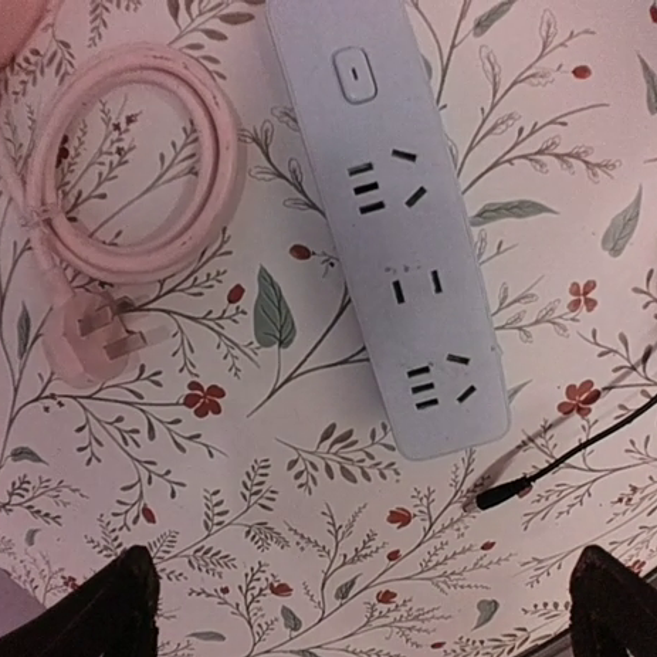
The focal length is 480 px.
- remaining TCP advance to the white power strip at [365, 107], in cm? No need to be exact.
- 9 cm.
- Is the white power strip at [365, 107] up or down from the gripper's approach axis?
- Up.
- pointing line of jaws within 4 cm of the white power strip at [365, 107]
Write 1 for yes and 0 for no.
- 0
